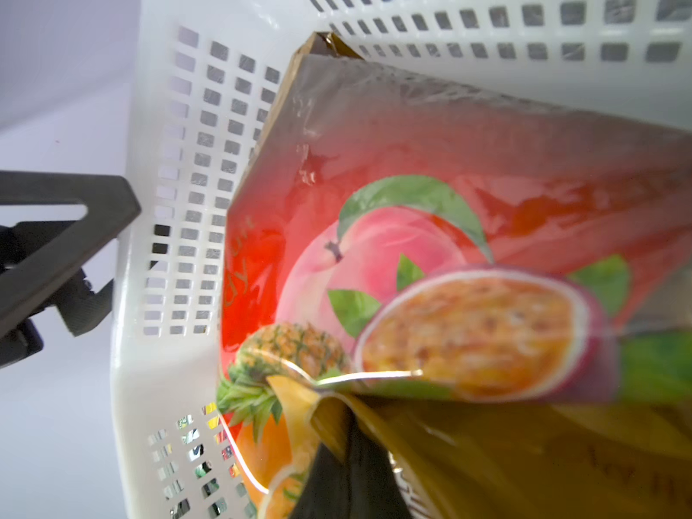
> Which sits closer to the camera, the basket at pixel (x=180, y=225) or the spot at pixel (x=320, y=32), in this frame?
the spot at pixel (x=320, y=32)
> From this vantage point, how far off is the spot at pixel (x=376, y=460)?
2.7 inches
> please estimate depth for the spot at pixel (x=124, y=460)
6.0 inches
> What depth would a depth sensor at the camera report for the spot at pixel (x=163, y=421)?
6.6 inches
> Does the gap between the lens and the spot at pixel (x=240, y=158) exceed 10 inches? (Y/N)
N
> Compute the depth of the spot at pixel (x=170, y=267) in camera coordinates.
7.1 inches
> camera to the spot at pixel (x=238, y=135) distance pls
7.0 inches
